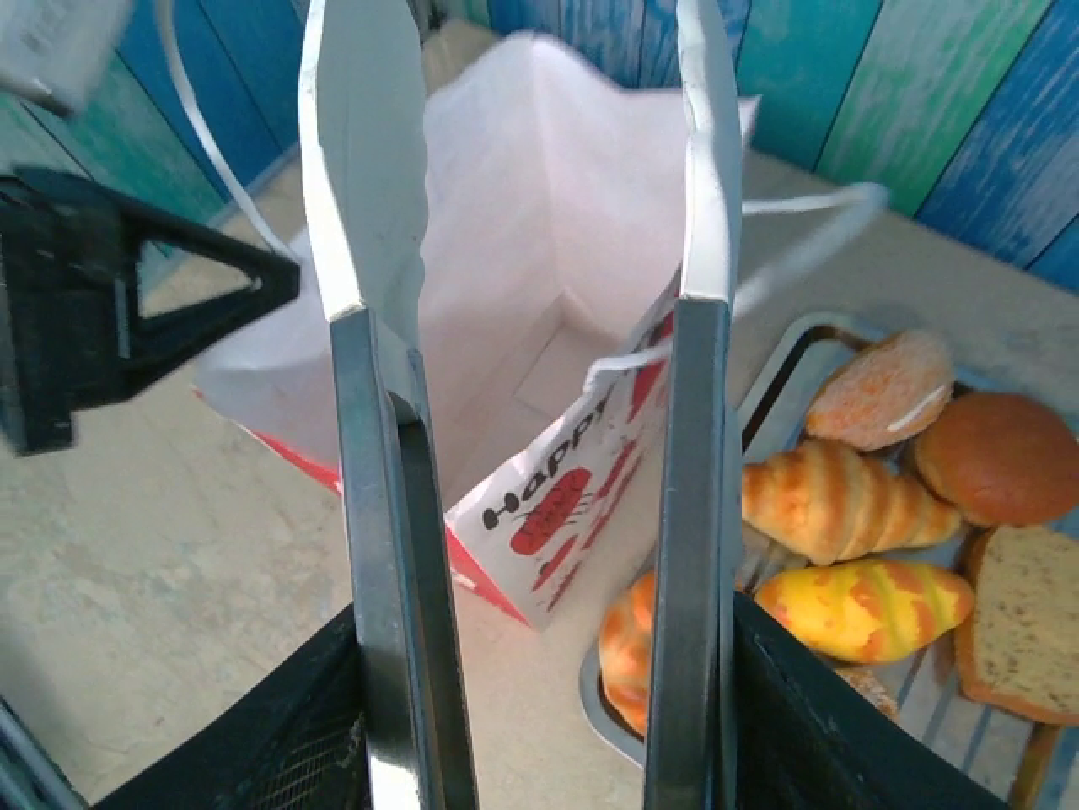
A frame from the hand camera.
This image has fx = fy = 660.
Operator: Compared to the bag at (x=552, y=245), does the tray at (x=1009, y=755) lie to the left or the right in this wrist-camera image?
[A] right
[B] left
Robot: [A]
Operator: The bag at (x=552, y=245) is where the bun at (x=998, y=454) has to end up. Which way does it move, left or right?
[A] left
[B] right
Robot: [A]
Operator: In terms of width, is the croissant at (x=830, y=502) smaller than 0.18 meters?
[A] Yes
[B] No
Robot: [A]
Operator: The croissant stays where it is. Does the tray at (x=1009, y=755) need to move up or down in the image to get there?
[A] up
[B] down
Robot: [A]
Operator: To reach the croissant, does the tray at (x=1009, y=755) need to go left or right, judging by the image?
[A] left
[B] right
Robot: [A]
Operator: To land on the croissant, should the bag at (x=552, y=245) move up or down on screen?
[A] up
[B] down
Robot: [B]
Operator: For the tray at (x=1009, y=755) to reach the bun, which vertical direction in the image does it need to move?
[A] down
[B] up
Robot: [B]
